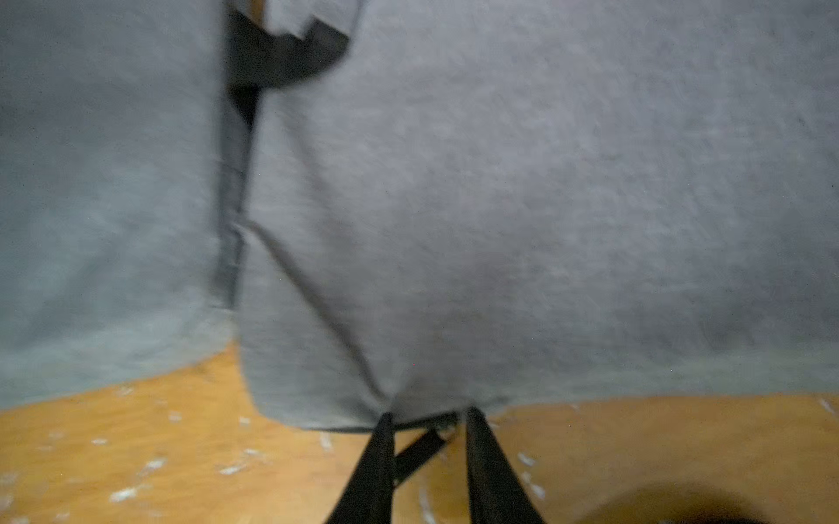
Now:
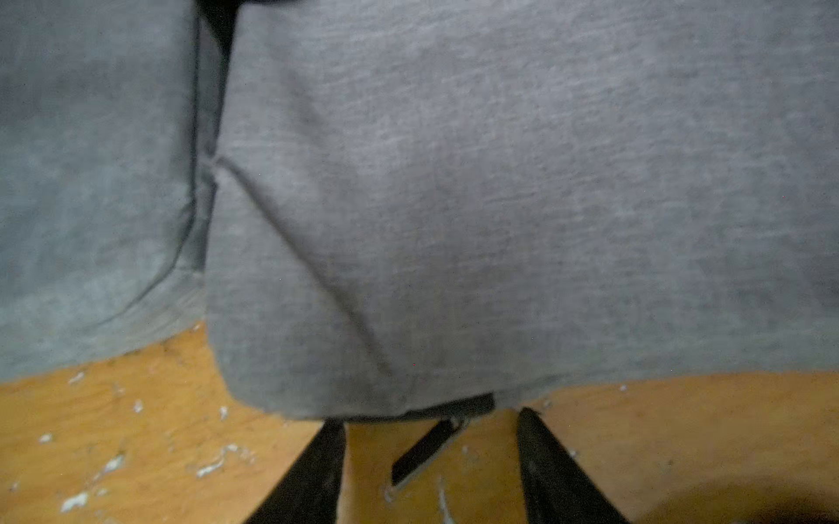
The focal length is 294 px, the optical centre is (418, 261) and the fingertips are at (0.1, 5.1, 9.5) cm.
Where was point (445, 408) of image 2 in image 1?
[420, 422]
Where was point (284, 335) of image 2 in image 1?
[298, 364]
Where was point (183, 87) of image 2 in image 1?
[216, 156]
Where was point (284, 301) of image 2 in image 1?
[298, 337]
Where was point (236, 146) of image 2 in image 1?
[260, 211]
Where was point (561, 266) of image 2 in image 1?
[508, 313]
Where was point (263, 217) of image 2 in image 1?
[281, 270]
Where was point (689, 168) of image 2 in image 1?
[611, 235]
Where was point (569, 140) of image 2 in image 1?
[521, 210]
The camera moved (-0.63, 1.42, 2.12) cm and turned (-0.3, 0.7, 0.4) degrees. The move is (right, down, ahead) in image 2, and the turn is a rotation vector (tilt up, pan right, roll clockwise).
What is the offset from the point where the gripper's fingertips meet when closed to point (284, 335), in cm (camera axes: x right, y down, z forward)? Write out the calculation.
In image 1: (298, 364)
Lens distortion: small, but non-square pixels can throw off triangulation
Depth by eye: about 7.8 cm
Right of the camera: about -3.5 cm
Down from the camera: about 1.8 cm
From the fingertips = (right, down, depth) - fingertips = (-3.5, 1.8, 7.8) - (0.1, 5.1, 9.5) = (-3.6, -3.3, -1.7) cm
Would the fingertips close on that exact spot? no
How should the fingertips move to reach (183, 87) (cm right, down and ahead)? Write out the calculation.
In image 1: (216, 156)
Lens distortion: small
Without the rotation = (216, 156) rotated by (0.3, -0.7, -0.4) degrees = (210, 155)
Shift in y = 155 - 87 = 68 px
Pixels from centre = 155 - 261 = -106 px
Depth = (focal length * move down - pixels from centre * move ahead) / shift = (294 * 1.42 - (-106) * 2.12) / 68 = (417.48 - (-224.72)) / 68 = 642.2 / 68 = 9.4 cm
Right of the camera: about -7.6 cm
Down from the camera: about -5.2 cm
From the fingertips = (right, down, depth) - fingertips = (-7.6, -5.2, 9.4) - (0.1, 5.1, 9.5) = (-7.7, -10.3, -0.1) cm
Would the fingertips close on that exact spot? no
